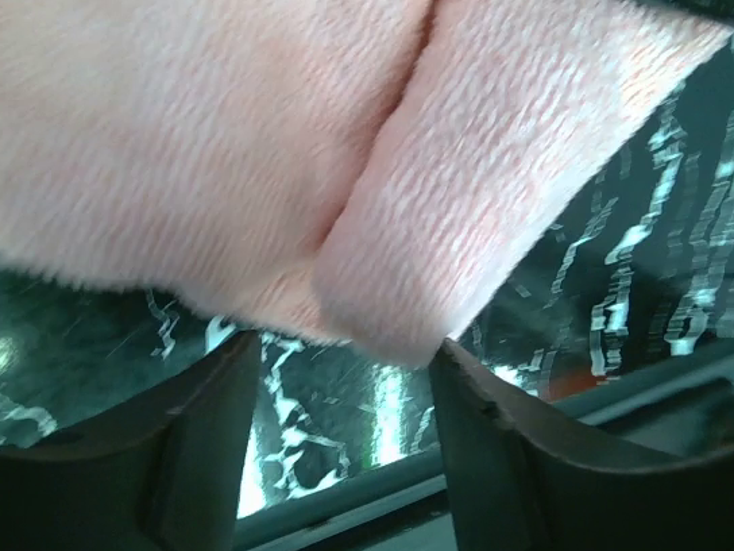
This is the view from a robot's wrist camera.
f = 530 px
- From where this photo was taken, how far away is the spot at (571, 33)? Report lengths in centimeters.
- The camera is 12.3 cm from the spot at (571, 33).
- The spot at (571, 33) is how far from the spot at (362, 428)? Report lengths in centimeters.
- Looks like 14.5 cm.
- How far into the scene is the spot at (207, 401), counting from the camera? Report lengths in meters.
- About 0.096 m.
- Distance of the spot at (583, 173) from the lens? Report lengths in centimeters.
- The spot at (583, 173) sits about 13.3 cm away.
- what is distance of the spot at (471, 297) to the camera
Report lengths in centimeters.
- I'd estimate 13.5 cm.
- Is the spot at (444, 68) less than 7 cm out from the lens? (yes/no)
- No
